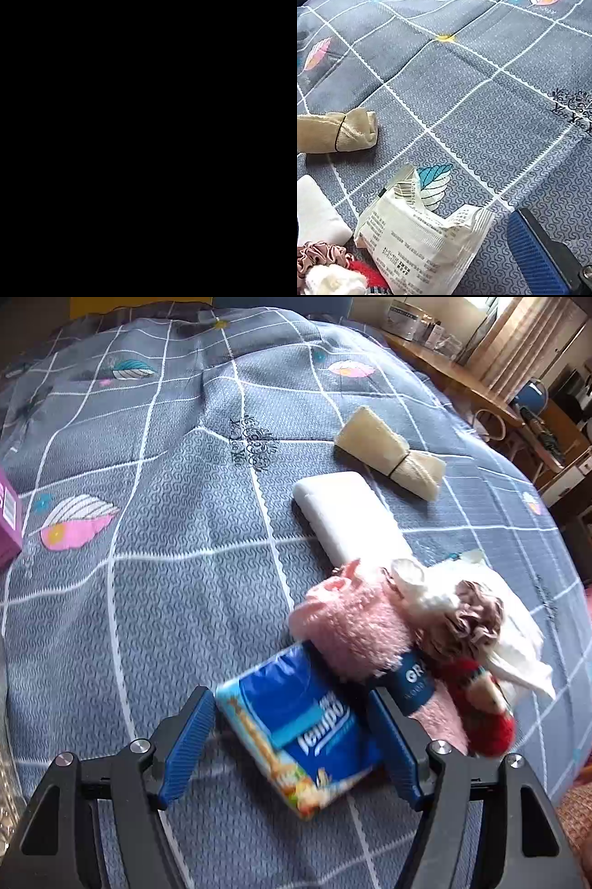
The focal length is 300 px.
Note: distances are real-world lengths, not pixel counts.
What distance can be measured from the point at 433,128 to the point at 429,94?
51mm

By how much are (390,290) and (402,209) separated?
0.059 metres

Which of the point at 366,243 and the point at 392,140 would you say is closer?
the point at 366,243

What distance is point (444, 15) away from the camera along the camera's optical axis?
0.416m

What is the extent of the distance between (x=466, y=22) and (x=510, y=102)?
17.1cm

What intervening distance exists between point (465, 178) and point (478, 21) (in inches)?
9.33

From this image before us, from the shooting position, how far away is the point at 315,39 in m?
0.451

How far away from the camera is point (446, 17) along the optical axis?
1.346 feet

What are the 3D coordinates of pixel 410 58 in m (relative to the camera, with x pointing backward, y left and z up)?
(-0.370, 0.043, 0.115)

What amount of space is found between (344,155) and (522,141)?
0.190 m

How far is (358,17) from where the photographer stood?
0.445 m

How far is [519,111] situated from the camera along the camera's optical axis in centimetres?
27.6

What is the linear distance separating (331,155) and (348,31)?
0.223m

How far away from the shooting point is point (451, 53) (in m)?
0.351

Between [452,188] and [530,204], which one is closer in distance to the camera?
[530,204]

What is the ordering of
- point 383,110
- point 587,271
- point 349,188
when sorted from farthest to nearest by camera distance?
point 383,110 → point 349,188 → point 587,271

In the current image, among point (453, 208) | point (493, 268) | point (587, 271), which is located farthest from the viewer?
point (453, 208)

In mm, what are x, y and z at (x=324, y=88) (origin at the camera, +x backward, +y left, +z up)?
(-398, 172, 85)

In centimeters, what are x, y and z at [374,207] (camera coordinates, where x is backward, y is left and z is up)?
(-22.5, 5.4, -4.8)

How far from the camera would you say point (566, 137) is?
244 millimetres

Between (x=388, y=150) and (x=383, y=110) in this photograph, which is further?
(x=383, y=110)

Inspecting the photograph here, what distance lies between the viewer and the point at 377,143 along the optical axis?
31.3 cm

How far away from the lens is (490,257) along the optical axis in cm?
20.6
